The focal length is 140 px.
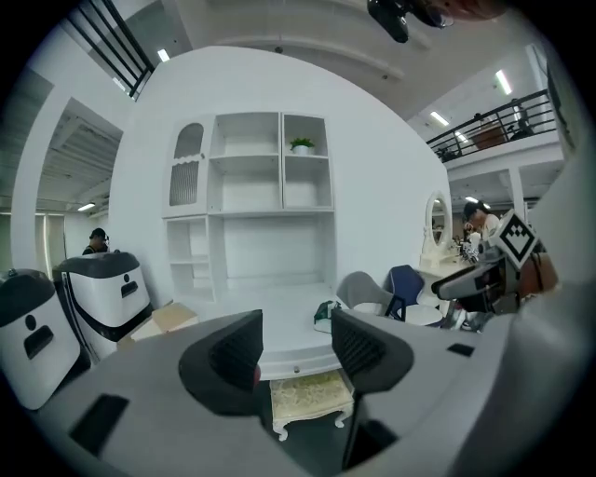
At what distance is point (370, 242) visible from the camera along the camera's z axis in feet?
3.693

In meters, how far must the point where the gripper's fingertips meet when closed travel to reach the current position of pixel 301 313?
0.622

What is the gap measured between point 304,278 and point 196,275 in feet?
2.739

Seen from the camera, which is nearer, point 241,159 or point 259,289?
point 241,159

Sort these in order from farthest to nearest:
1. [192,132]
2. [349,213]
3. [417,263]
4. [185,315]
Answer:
[417,263], [349,213], [192,132], [185,315]

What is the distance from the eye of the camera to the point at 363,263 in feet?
3.703

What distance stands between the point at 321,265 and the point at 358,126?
1.348 meters

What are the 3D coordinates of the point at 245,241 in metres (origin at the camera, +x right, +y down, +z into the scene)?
(-0.373, 0.009, 0.977)

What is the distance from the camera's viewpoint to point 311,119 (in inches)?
29.77

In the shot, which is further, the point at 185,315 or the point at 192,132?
the point at 192,132

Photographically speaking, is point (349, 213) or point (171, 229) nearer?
point (171, 229)

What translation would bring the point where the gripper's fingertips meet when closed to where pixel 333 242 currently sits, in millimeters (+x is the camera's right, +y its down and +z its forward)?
(216, -40, 733)

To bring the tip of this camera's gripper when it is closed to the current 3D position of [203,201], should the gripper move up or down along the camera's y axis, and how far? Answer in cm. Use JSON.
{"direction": "up", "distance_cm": 26.3}

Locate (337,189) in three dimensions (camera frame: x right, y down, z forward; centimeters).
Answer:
(31.8, -40.3, 105.0)

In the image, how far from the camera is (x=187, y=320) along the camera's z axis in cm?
47.5

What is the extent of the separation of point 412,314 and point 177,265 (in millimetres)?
1896

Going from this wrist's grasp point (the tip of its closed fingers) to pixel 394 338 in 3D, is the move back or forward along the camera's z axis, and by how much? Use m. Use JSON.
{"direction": "back", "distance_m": 0.055}

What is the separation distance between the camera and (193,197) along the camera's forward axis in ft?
2.155

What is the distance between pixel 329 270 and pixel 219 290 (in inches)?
28.72

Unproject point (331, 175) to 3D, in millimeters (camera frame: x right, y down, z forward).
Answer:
(207, -387, 781)

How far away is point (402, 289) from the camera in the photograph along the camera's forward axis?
3.586 feet

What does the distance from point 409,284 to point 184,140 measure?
2.122 metres

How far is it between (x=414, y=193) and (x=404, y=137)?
0.682 meters

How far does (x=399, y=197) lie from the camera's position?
3.807ft

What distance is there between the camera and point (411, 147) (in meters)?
1.181

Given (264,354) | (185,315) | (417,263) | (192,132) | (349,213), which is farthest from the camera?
(417,263)

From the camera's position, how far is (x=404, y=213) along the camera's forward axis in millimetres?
1180
